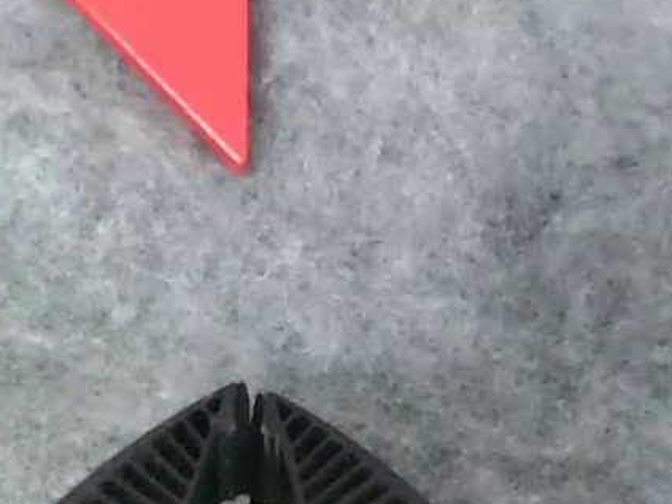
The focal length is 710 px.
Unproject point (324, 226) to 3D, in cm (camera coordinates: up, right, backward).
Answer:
(0.5, -0.2, -14.0)

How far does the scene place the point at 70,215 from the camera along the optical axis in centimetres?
13.3

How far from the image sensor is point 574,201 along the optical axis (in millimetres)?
148

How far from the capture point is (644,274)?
14.8 centimetres

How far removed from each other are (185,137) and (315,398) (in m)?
0.056

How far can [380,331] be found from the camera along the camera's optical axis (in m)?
0.139

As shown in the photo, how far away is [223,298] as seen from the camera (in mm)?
135

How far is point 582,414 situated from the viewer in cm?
14.2

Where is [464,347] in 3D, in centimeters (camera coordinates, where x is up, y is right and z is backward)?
(-1.9, 2.5, -14.1)

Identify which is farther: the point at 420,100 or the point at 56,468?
the point at 420,100

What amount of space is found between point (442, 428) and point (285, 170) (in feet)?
0.192

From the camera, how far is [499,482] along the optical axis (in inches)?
5.43

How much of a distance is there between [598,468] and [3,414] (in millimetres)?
113

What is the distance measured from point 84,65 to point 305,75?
4.2 cm

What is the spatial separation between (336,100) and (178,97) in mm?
31

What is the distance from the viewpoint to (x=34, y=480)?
0.126 m

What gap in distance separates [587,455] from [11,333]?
0.112 m

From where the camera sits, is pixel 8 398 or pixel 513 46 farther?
pixel 513 46

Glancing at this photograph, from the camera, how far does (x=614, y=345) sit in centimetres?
14.5

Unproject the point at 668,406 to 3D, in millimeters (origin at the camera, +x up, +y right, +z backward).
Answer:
(-31, 66, -145)
